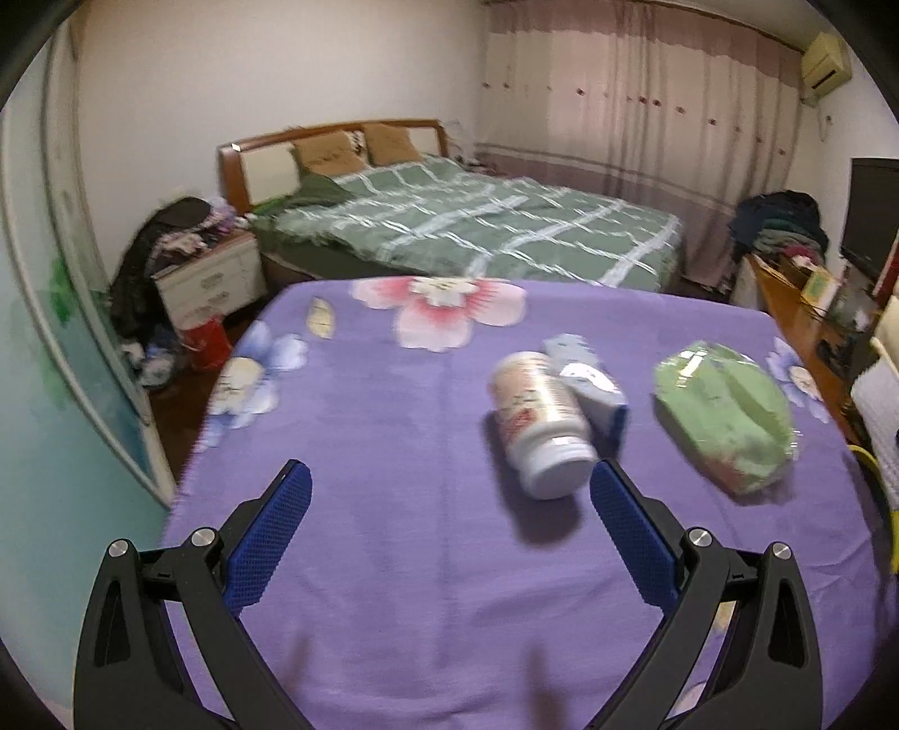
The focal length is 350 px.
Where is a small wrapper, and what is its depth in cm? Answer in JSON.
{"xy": [726, 412], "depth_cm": 19.0}
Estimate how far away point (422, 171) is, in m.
2.110
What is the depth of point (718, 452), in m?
0.182
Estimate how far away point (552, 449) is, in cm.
16.8
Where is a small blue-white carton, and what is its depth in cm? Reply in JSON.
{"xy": [589, 382], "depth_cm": 23.4}
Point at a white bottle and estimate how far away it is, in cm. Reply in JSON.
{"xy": [542, 424], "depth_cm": 17.5}
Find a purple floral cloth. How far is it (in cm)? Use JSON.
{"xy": [392, 448], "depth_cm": 21.2}
